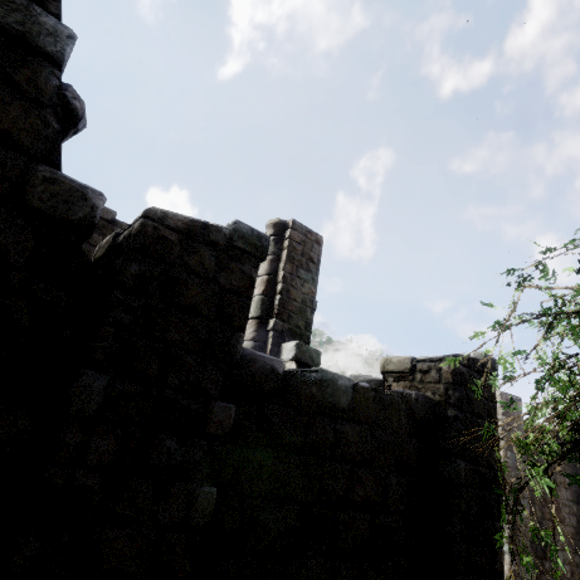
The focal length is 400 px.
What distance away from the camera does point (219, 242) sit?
12.8ft

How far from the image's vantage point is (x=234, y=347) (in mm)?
3831

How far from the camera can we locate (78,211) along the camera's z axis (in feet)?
11.2

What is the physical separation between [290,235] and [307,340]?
2.89 metres

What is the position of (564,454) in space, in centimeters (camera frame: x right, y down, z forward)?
(182, 109, 285)

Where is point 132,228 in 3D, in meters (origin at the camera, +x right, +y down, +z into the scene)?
(-1.44, -0.56, 3.55)

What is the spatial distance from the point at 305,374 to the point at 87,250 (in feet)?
31.8

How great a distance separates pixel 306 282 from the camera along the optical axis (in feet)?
36.9

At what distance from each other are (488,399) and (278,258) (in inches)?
246

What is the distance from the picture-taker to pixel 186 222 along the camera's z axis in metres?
3.71

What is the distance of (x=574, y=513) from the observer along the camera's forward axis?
61.1ft

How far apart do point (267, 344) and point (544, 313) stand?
825 centimetres

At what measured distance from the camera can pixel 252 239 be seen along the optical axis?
4141 millimetres

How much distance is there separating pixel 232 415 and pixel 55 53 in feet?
12.1

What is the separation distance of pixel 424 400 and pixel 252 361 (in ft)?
10.2

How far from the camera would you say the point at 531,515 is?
17.6 metres

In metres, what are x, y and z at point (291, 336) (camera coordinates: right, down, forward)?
(-0.01, 1.17, 10.42)

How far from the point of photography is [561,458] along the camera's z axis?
2.86m
